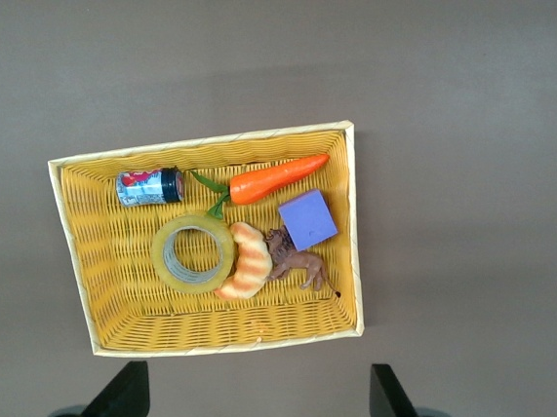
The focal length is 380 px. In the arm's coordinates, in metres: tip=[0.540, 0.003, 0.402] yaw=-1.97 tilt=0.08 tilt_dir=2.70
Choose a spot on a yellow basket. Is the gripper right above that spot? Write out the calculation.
Yellow basket: pixel (209, 145)
Where the gripper would land: (278, 224)
Error right in the image ≈ -0.085 m
Error up in the image ≈ 0.111 m
Image right, in the arm's axes = (cos(yaw), sin(yaw)) = (cos(-1.97), sin(-1.97)) = (-0.389, -0.921)
Image up, in the arm's axes = (-sin(yaw), cos(yaw)) = (0.921, -0.389)
Move = error right * image right + error up * image up = -0.085 * (-0.389, -0.921) + 0.111 * (0.921, -0.389) = (0.135, 0.035) m
Goal = tip + move = (0.540, 0.003) + (0.135, 0.035) = (0.675, 0.038) m
Length of the move = sqrt(0.135^2 + 0.035^2) = 0.139 m
Lined up (within 0.02 m)? 0.139 >= 0.02, so no
